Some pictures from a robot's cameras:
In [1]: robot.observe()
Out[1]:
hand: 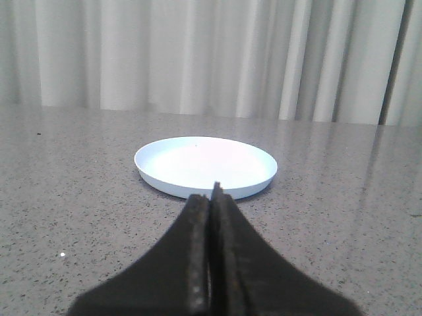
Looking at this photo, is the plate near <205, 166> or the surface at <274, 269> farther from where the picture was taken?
the plate near <205, 166>
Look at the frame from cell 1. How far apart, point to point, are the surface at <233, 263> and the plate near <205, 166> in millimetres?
~372 millimetres
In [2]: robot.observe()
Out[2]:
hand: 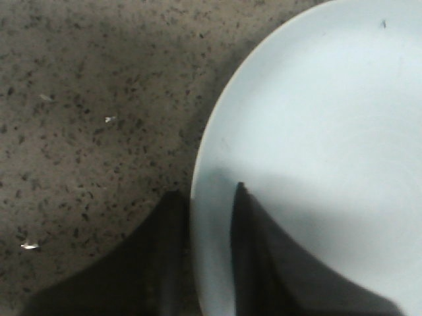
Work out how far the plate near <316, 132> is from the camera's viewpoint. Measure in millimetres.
~145 millimetres
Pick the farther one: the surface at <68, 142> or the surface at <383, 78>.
the surface at <383, 78>
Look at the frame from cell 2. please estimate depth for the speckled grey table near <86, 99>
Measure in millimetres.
~127 millimetres
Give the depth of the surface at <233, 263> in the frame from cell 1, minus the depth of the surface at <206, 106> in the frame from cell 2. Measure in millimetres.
-65 millimetres
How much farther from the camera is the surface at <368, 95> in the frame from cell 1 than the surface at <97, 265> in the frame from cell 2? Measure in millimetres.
715 millimetres
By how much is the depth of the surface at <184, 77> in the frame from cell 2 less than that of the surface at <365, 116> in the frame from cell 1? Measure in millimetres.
662 millimetres
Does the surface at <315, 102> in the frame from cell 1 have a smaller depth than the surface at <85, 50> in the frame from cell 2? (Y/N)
N
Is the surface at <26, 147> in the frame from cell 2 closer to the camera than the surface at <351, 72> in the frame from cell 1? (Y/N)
Y
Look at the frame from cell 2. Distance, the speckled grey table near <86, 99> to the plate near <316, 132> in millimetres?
~98 millimetres
